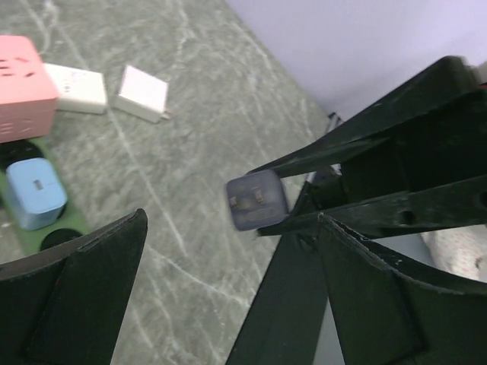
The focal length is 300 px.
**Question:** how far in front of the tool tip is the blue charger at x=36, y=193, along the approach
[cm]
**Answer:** 4.8

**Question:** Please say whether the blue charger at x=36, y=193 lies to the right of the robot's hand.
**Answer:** No.

